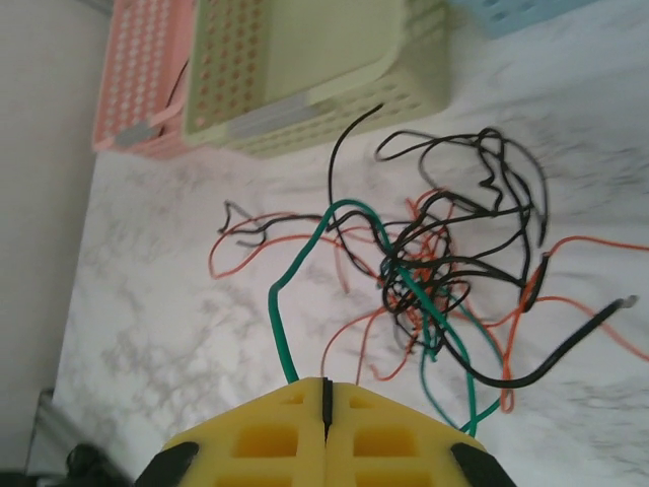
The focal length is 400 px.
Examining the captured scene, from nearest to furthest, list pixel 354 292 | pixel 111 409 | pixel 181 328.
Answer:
pixel 354 292 < pixel 181 328 < pixel 111 409

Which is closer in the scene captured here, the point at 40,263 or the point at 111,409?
the point at 111,409

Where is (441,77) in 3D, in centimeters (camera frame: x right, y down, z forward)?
(7.7, -11.1, 26.1)

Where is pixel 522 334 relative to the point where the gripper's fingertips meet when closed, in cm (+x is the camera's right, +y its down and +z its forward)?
(11.0, 1.3, 12.9)

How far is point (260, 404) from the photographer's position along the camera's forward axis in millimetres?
76

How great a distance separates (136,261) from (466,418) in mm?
465

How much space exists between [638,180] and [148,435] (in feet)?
1.667

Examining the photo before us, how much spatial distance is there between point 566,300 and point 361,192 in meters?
0.158

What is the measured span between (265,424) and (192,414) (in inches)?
15.21

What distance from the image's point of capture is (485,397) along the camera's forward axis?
230 mm

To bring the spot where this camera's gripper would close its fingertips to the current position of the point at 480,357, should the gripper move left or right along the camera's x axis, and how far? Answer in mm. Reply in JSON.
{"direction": "right", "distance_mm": 91}

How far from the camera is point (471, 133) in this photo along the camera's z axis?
260 millimetres

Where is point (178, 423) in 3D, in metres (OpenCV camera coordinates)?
(-0.154, 0.188, 0.422)

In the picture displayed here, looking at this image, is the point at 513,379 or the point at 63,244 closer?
the point at 513,379

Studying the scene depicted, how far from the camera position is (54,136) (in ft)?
2.318

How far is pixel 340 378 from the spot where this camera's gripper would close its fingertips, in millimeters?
214

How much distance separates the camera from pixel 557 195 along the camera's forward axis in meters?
0.222

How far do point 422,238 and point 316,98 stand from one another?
0.370ft

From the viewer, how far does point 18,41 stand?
2.191ft

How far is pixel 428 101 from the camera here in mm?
259

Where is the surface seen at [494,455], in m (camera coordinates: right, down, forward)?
(0.095, 0.117, 0.222)

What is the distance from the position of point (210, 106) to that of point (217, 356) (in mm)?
237

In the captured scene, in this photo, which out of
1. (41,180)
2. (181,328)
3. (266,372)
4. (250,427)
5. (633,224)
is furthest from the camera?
(41,180)

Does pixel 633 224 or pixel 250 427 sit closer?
pixel 250 427

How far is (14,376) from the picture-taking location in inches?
26.53

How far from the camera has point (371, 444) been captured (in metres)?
0.072

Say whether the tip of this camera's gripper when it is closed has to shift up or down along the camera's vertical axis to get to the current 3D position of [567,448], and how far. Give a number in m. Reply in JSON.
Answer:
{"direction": "down", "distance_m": 0.067}
